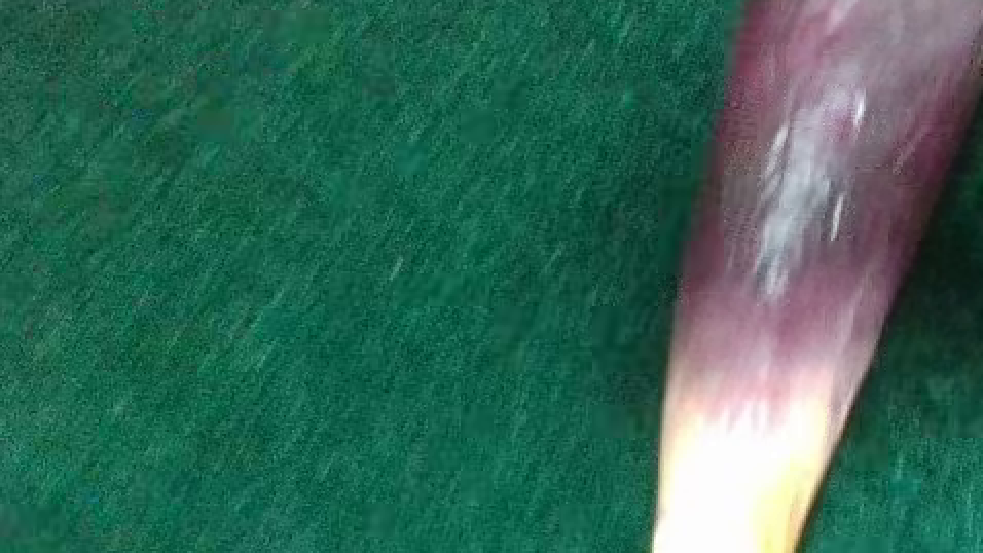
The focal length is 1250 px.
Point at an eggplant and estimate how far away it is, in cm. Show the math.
Pixel: (813, 262)
Endpoints: (687, 246), (883, 325)
Span in the image = √((883 − 687)² + (325 − 246)²) = 211 px
Actual span ≈ 4.1 cm
Depth = focal length × actual span / span in the image = 1250 × 4.1 / 211 = 24.3 cm
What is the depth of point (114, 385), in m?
0.257
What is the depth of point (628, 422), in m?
0.261
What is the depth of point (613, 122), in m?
0.256
